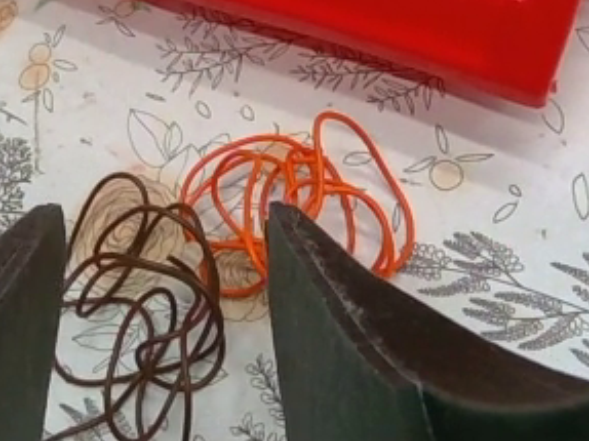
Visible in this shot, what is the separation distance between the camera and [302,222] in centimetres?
13.4

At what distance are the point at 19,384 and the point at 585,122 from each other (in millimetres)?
179

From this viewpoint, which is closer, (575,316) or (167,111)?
(575,316)

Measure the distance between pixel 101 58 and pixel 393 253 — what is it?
0.127 m

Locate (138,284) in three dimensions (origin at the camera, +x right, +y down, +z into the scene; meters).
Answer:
(-0.048, 0.019, 0.246)

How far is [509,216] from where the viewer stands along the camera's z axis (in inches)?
9.01

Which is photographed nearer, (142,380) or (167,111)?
(142,380)

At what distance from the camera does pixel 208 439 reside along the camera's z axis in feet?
0.742

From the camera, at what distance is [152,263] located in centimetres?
22.7

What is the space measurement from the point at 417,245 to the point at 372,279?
4.90 inches

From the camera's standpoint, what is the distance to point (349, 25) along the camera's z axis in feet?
0.734

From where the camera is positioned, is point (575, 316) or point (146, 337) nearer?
point (575, 316)

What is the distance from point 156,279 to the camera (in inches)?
9.67

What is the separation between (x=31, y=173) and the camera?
0.270m

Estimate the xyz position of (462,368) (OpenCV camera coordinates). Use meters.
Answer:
(0.015, 0.013, 0.080)

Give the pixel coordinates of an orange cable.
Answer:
(304,185)

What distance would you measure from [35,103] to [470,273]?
159 millimetres

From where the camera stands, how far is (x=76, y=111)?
27.5cm

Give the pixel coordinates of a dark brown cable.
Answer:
(146, 318)
